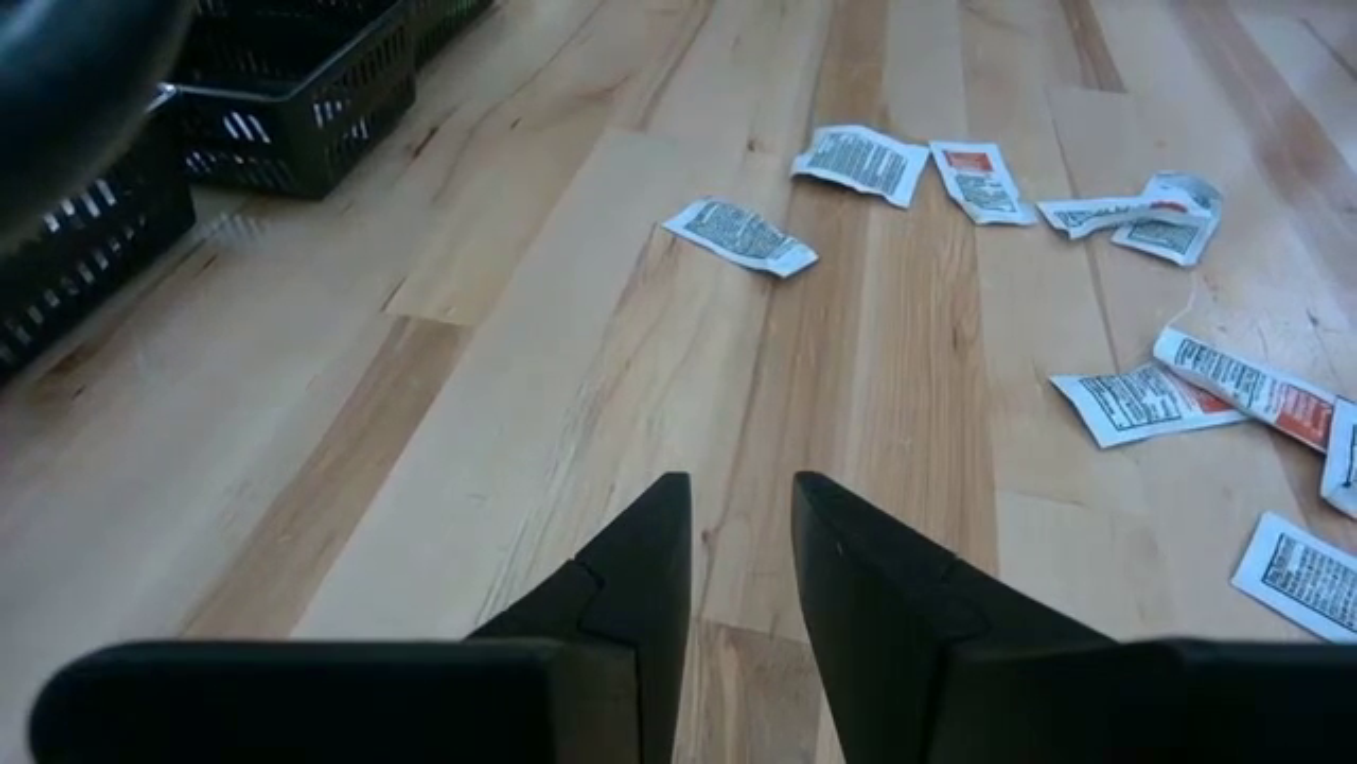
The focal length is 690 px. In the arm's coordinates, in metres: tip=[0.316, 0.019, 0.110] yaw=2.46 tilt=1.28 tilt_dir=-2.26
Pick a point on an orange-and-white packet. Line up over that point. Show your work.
Orange-and-white packet: at (1279, 400)
Where the gripper would land: (723, 747)
Offset right in the picture ≈ 0.188 m
Offset up in the picture ≈ 0.101 m
Picture right, in the arm's axes = (cos(yaw), sin(yaw)) = (cos(2.46), sin(2.46)) = (-0.777, 0.630)
Picture up, in the arm's axes = (-sin(yaw), cos(yaw)) = (-0.630, -0.777)
Move = offset right * picture right + offset up * picture up = 0.188 * (-0.777, 0.630) + 0.101 * (-0.630, -0.777) = (-0.210, 0.040) m
Target = tip + move = (0.316, 0.019) + (-0.210, 0.040) = (0.106, 0.059) m
Distance to move = sqrt((-0.210)^2 + 0.040^2) = 0.214 m
Lined up before moving (within 0.02 m)? 0.214 >= 0.02, so no
